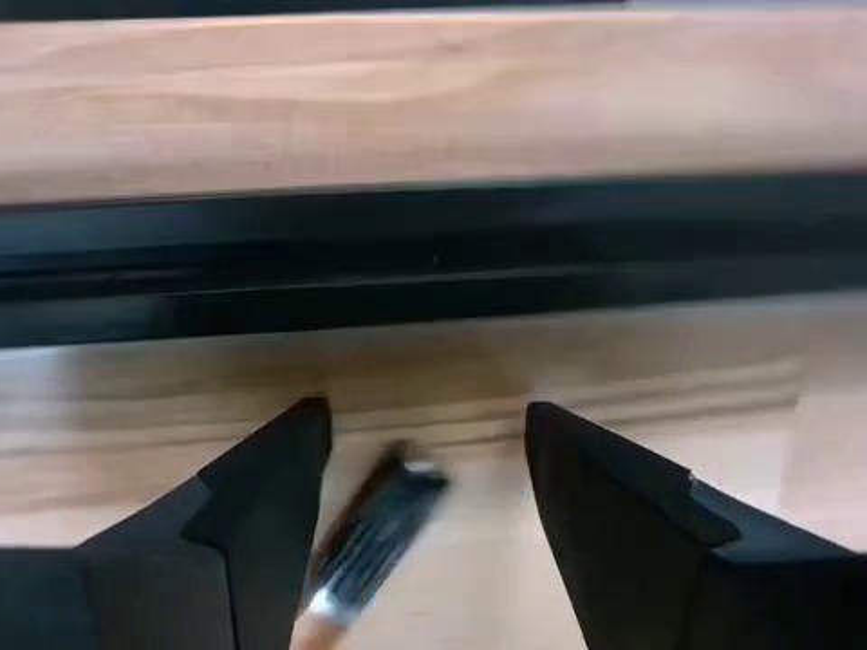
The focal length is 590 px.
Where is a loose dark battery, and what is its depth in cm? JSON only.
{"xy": [374, 540], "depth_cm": 10.7}
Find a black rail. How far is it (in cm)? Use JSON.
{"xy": [338, 253], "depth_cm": 8.0}
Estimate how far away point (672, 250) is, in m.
0.08
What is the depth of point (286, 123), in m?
0.09
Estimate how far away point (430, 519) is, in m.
0.11
